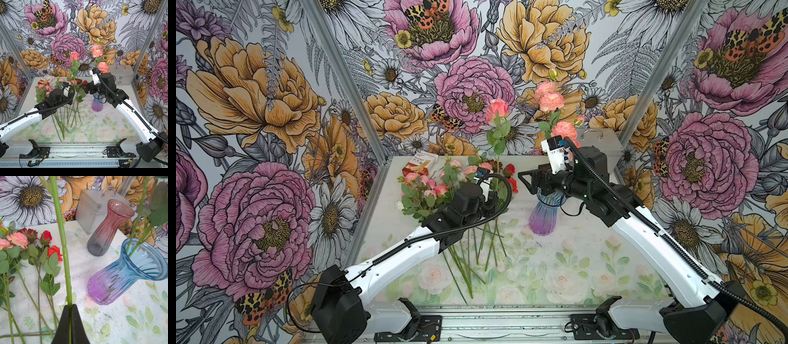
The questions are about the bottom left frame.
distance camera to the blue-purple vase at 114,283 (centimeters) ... 26.8
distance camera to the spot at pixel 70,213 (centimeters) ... 57.0
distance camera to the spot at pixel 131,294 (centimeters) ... 42.7
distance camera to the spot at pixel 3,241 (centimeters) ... 25.8
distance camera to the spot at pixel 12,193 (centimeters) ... 33.4
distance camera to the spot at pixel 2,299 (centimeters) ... 23.5
